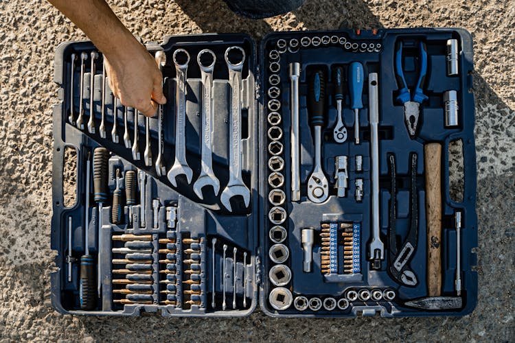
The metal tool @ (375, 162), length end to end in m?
0.35 metres
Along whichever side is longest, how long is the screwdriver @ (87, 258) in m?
0.28 metres
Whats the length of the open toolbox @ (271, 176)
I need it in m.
0.75 metres
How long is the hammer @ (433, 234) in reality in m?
0.29 metres
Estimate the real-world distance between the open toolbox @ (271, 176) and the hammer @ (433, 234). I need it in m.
0.30 metres
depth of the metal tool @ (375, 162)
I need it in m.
1.32 metres
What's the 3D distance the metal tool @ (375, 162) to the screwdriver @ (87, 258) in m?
0.54 metres
